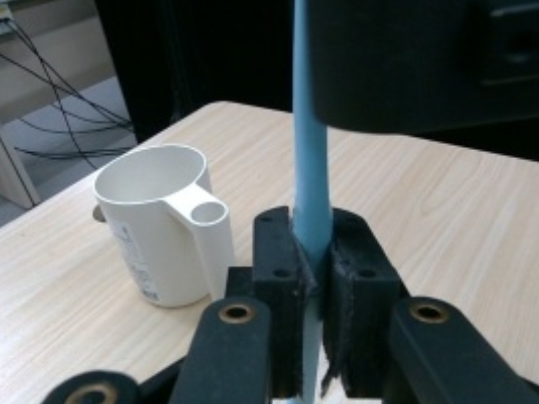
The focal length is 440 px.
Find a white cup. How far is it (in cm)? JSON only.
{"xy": [156, 227], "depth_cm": 26.6}
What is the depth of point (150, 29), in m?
1.227
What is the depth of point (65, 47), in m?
1.446
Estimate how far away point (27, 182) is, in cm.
152.0
